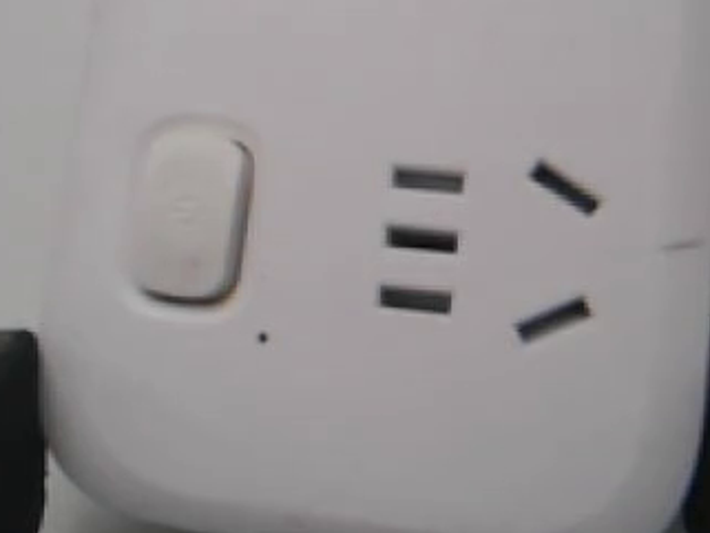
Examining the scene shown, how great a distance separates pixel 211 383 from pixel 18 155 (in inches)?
2.33

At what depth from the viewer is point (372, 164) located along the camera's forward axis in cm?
11.2

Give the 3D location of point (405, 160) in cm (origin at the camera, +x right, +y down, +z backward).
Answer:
(0.5, -1.1, -11.1)

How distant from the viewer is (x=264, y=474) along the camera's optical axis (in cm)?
11.0

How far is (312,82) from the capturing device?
11.4 cm

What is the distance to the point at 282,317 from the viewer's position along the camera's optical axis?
0.364ft

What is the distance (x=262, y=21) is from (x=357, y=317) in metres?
0.033

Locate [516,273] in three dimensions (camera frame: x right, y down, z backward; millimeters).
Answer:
(16, 1, -109)

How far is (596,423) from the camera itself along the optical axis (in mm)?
106

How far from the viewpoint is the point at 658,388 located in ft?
0.344

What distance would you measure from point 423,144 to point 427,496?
3.5 cm

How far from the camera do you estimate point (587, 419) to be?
107 millimetres

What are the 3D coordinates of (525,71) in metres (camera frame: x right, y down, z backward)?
(0.018, -0.020, -0.111)

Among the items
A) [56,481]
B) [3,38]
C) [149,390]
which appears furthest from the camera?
[3,38]

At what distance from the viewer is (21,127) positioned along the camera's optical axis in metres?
0.153

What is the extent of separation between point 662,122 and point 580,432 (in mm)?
32

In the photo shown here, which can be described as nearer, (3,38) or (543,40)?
(543,40)

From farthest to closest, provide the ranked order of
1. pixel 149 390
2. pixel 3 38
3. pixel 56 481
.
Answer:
pixel 3 38 → pixel 149 390 → pixel 56 481

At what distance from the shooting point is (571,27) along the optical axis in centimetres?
11.2

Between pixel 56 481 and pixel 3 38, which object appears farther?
pixel 3 38

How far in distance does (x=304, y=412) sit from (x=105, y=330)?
0.073 feet

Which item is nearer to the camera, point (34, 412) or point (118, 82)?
point (34, 412)

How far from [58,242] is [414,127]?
0.040m
